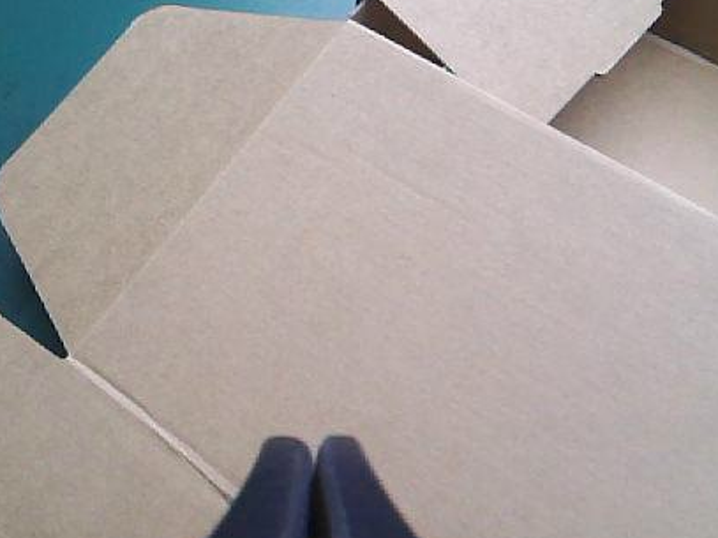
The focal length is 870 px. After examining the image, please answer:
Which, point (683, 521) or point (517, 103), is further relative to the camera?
point (517, 103)

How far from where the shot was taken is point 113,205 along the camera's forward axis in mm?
362

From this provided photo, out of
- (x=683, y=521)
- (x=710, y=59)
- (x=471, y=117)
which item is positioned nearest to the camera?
(x=683, y=521)

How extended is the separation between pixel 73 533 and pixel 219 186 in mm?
144

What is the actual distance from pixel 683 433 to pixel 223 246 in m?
0.178

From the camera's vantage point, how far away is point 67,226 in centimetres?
36.5

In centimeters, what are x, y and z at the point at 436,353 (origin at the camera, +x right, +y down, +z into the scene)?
(2.8, 3.0, 31.4)

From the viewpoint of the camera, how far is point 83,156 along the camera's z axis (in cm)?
37.7

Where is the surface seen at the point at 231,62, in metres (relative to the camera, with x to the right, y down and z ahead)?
(-0.055, -0.090, 0.375)

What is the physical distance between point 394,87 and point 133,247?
0.125 m

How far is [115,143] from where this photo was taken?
0.375m

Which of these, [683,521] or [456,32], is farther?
[456,32]

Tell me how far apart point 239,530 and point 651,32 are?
1.623ft

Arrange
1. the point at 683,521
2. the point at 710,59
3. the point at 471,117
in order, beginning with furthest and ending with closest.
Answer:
the point at 710,59
the point at 471,117
the point at 683,521

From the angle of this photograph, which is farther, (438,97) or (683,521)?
(438,97)

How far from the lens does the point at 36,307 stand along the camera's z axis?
1.259 feet

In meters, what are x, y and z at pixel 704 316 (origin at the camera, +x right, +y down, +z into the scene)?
(0.116, 0.016, 0.304)

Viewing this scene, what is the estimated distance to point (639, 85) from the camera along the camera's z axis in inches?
19.48

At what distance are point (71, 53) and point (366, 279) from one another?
0.848 ft

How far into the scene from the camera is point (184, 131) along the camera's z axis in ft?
1.207

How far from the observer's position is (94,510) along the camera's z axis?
1.051 ft

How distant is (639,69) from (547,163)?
0.204 m

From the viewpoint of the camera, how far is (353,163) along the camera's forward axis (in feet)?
1.130
